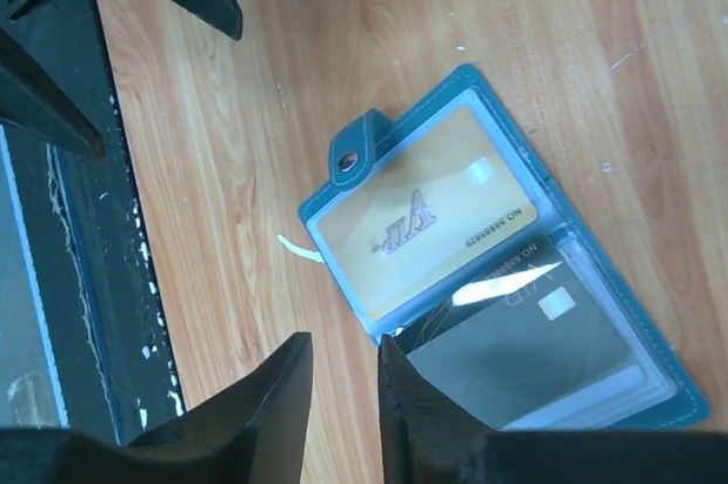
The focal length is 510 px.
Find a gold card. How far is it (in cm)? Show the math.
Position in the image: (443, 202)
Edge pixels: (337, 264), (503, 159)
Apparent span = √((503 - 337)² + (264 - 159)²) = 196 px
True span ≈ 8.5 cm
Distance from the camera = focal length · true span / apparent span = 510 · 8.5 / 196 = 22.1 cm
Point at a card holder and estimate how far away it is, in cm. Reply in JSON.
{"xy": [474, 273], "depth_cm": 20.2}
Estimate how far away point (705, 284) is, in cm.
17.4
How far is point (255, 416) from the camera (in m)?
0.087
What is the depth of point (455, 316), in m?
0.205
